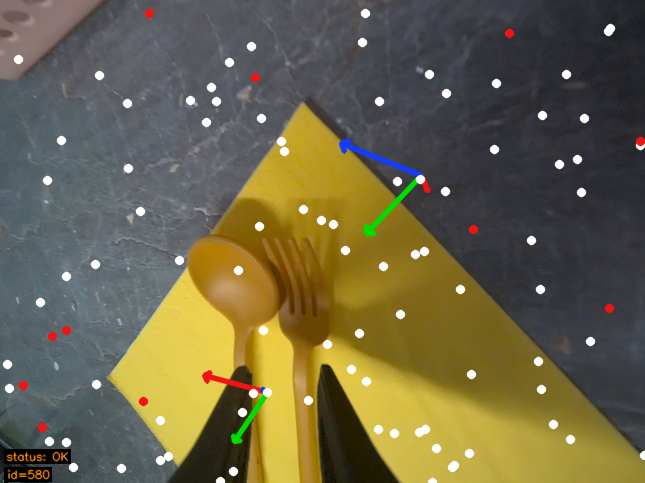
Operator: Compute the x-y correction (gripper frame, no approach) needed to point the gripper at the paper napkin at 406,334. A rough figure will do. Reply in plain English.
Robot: 46mm to the right and 12mm up to line up with the paper napkin at 406,334.
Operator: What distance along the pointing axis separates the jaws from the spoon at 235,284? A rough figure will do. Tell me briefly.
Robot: Still 26mm.
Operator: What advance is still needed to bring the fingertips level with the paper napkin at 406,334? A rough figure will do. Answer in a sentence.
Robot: I'd say 10mm.
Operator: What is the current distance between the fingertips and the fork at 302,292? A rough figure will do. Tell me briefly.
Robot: Estimated at 31mm.
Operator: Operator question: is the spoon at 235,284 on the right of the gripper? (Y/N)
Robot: N.
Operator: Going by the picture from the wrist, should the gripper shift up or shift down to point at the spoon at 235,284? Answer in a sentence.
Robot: Shift up, then it points at the spoon at 235,284.
